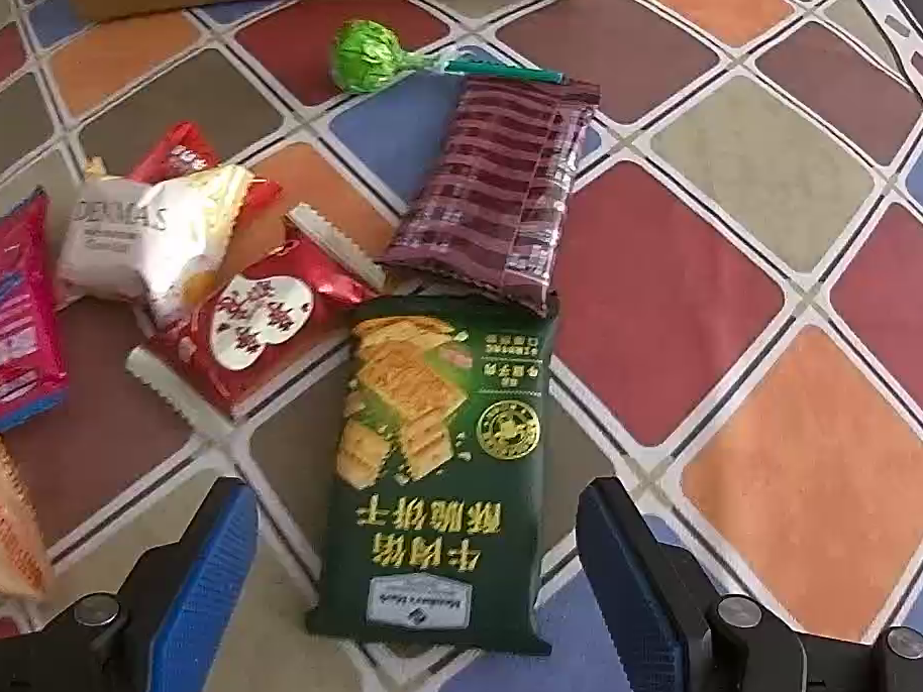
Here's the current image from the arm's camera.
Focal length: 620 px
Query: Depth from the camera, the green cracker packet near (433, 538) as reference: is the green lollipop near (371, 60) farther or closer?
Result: farther
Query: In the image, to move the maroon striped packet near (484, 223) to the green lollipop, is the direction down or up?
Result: up
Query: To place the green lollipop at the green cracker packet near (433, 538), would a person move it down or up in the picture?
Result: down
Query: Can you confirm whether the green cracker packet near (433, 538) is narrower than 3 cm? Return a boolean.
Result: false
